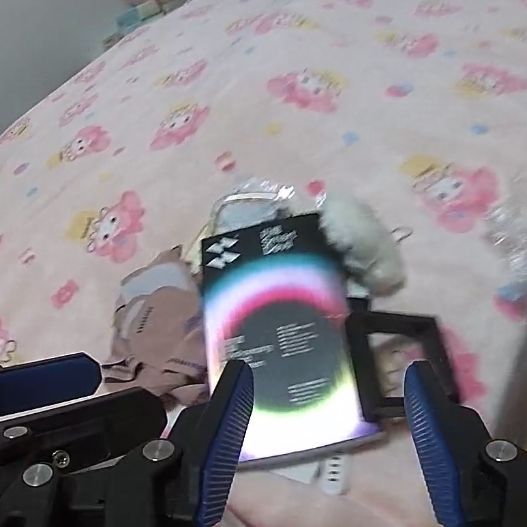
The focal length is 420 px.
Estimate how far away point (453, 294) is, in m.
0.308
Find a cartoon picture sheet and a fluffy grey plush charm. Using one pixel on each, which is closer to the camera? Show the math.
Cartoon picture sheet: pixel (416, 76), depth ≈ 49.1 cm
Fluffy grey plush charm: pixel (352, 226), depth ≈ 31.0 cm
Compare the depths: 31.0 < 49.1
Answer: fluffy grey plush charm
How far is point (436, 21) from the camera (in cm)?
59.6
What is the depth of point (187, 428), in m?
0.085
